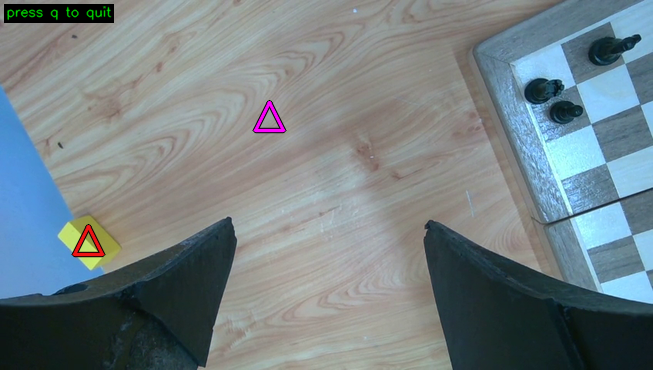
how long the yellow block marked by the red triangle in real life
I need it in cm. It's 5.5 centimetres long.
